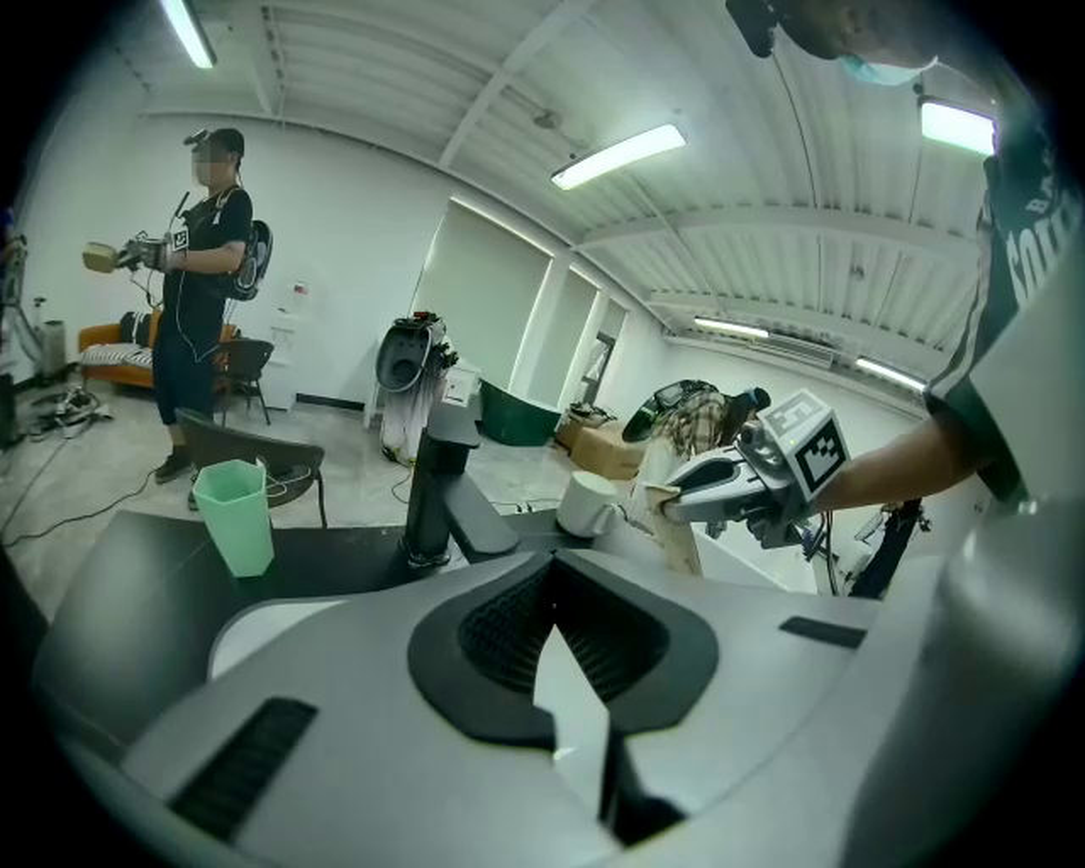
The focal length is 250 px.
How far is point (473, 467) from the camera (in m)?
2.21
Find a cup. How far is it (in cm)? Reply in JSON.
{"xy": [589, 507], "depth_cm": 40.7}
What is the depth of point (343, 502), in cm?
120.3
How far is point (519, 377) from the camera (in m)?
3.52
